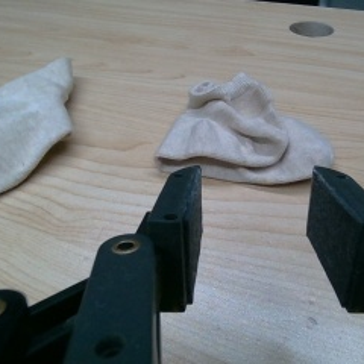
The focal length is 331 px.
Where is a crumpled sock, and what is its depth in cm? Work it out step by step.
Pixel: (246, 137)
Opposite edges: (177, 117), (327, 142)
Size in pixels = √((327 − 177)² + (142 − 117)²) = 152 px
Real size ≈ 9.5 cm
Distance from the camera = focal length × real size / size in pixels = 331 × 9.5 / 152 = 20.7 cm
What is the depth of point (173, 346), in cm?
12.7
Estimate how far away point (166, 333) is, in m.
0.13
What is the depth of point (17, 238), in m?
0.16
